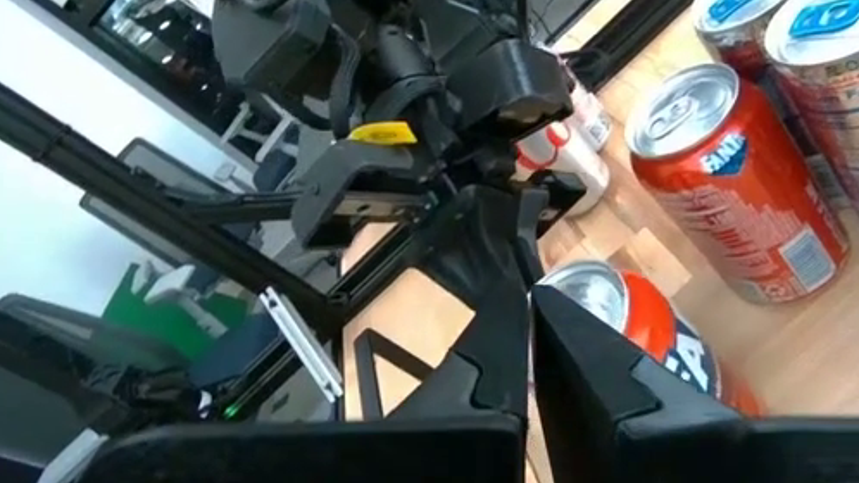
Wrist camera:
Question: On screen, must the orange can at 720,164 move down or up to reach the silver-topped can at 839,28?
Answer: Up

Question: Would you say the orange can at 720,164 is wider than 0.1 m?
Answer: No

